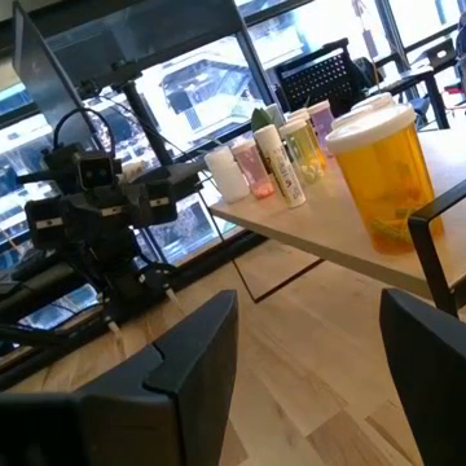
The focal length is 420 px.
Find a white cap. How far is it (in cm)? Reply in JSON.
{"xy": [385, 122], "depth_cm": 19.1}
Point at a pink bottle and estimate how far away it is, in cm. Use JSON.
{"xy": [246, 153], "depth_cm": 44.4}
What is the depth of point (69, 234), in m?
0.55
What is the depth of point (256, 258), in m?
0.73
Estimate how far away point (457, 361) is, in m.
0.07
